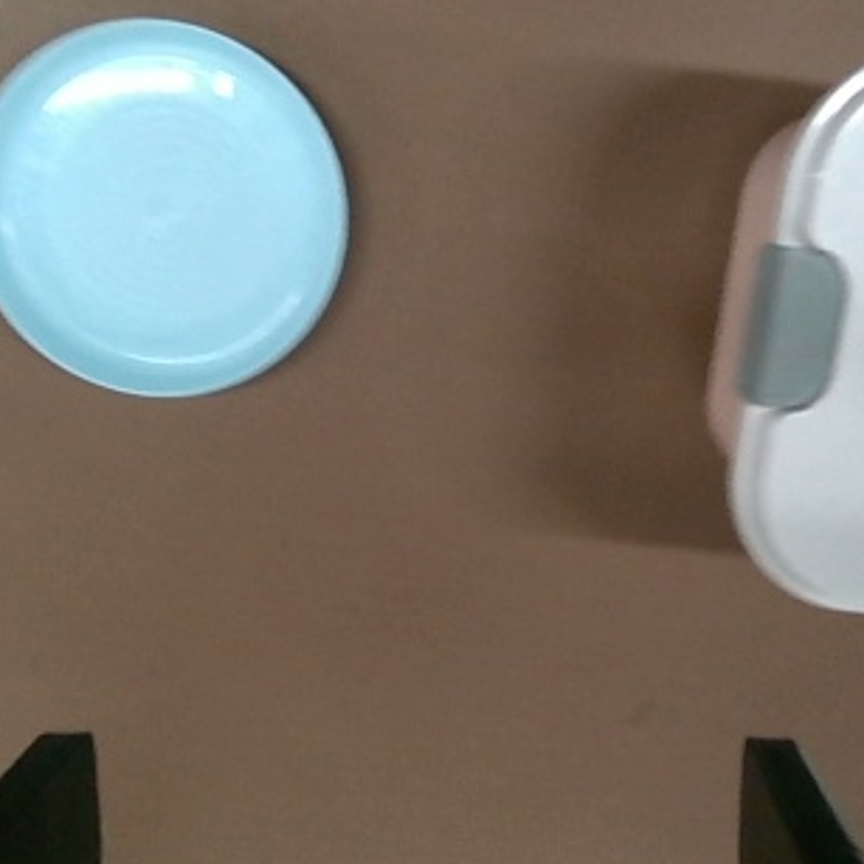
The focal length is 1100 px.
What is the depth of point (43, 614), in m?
0.599
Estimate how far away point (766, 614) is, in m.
0.634
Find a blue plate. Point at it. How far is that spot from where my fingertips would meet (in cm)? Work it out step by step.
Where the fingertips would meet: at (418, 798), depth ≈ 16.4 cm
Blue plate: at (156, 189), depth ≈ 55.4 cm
Forward = object depth − fingertip depth = 55.4 − 16.4 = 39.0 cm
Right of the fingertips ≈ -15.8 cm
Down from the fingertips ≈ -16.2 cm
Distance = √(forward² + right² + down²) = √(39.0² + (-15.8)² + (-16.2)²) = 45.1 cm
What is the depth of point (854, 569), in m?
0.463
